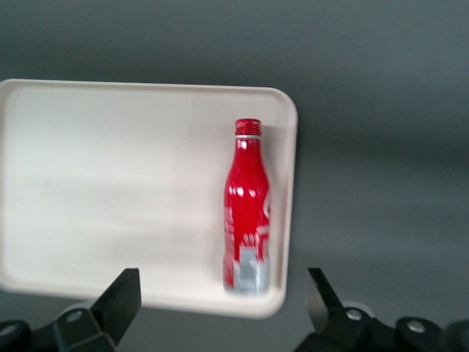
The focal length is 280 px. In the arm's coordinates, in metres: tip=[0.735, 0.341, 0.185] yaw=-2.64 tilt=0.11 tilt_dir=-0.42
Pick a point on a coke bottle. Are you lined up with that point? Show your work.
Coke bottle: pixel (248, 213)
Where the gripper would land: (239, 219)
Error right in the image ~ 0.009 m
Error up in the image ~ 0.005 m
Image right, in the arm's axes = (cos(yaw), sin(yaw)) = (cos(-2.64), sin(-2.64)) = (-0.877, -0.481)
Image up, in the arm's axes = (-sin(yaw), cos(yaw)) = (0.481, -0.877)
Move = error right * image right + error up * image up = 0.009 * (-0.877, -0.481) + 0.005 * (0.481, -0.877) = (-0.005, -0.009) m
Target = tip + move = (0.735, 0.341) + (-0.005, -0.009) = (0.730, 0.332) m
Length of the move = sqrt((-0.005)**2 + (-0.009)**2) = 0.010 m
Lined up (within 0.02 m)? 0.010 < 0.02, so yes
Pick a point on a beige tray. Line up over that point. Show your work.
Beige tray: pixel (110, 183)
Where the gripper would land: (239, 219)
Error right in the image ~ -0.168 m
Error up in the image ~ 0.039 m
Image right, in the arm's axes = (cos(yaw), sin(yaw)) = (cos(-2.64), sin(-2.64)) = (-0.877, -0.481)
Image up, in the arm's axes = (-sin(yaw), cos(yaw)) = (0.481, -0.877)
Move = error right * image right + error up * image up = -0.168 * (-0.877, -0.481) + 0.039 * (0.481, -0.877) = (0.166, 0.047) m
Target = tip + move = (0.735, 0.341) + (0.166, 0.047) = (0.901, 0.388) m
Length of the move = sqrt(0.166**2 + 0.047**2) = 0.173 m
Lined up before the move (within 0.02 m)? 0.173 >= 0.02, so no
